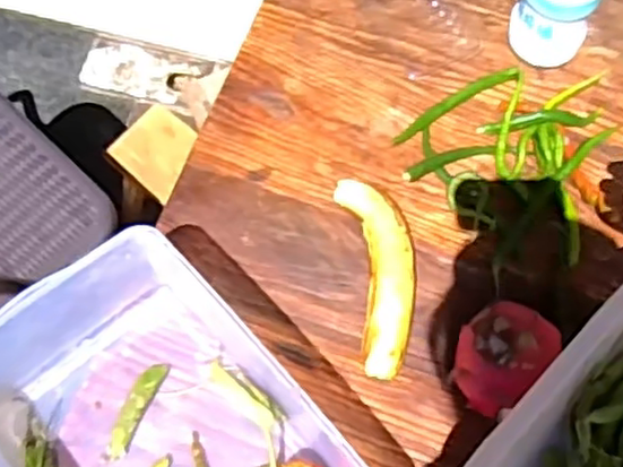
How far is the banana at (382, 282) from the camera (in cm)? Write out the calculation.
Edges: (353, 179), (390, 381)
Actual span ≈ 18.4 cm
Span in pixels = √((390 − 353)² + (381 − 179)²) = 205 px
Focal length ≈ 770 px
Distance = focal length × actual span / span in pixels = 770 × 18.4 / 205 = 69.1 cm
